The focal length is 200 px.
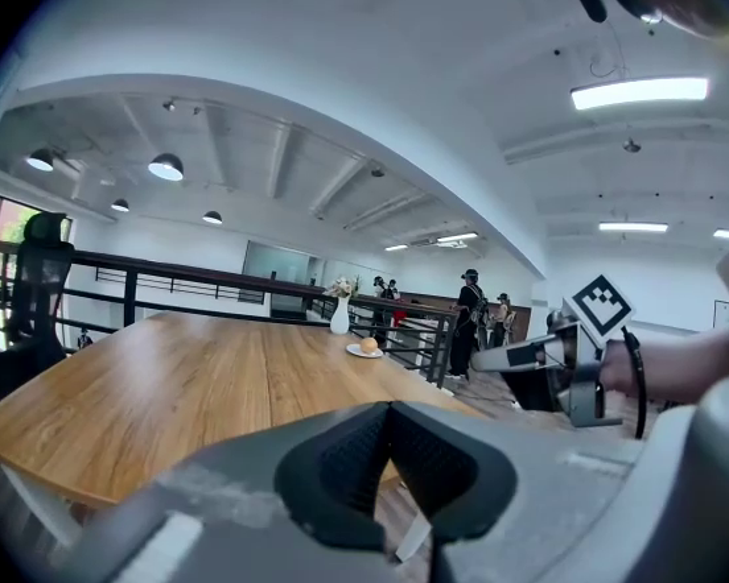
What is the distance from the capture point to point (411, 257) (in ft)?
21.189

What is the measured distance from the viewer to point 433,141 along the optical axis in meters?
1.663

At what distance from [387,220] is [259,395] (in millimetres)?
5772

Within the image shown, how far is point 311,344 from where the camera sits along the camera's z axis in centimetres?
80.2

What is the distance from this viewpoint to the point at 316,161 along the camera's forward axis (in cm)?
398.0

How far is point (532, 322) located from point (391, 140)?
15.576ft

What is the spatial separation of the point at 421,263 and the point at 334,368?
19.541 ft

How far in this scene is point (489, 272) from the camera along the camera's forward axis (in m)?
4.733

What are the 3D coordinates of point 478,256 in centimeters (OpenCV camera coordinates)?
(316.2, -100.3, 501.2)

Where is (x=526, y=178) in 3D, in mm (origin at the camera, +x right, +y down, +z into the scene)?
(2684, -1959, 2514)

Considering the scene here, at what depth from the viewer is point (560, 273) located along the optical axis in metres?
3.324

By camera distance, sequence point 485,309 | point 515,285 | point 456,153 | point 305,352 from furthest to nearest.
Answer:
point 515,285
point 485,309
point 456,153
point 305,352

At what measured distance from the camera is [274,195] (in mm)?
5546

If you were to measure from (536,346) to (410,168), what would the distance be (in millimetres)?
1793

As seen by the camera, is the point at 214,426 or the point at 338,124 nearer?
the point at 214,426

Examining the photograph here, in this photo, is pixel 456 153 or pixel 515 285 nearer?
pixel 456 153

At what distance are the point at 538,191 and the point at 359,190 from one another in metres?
3.857

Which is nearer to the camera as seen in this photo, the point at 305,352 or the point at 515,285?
the point at 305,352

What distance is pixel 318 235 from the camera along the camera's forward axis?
6218mm

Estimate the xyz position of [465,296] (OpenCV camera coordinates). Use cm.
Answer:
(147.9, 6.2, 271.1)

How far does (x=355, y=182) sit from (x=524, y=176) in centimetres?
346.3

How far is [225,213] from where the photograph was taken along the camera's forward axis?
202.05 inches

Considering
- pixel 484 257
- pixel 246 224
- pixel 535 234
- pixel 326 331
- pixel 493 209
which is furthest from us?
pixel 246 224
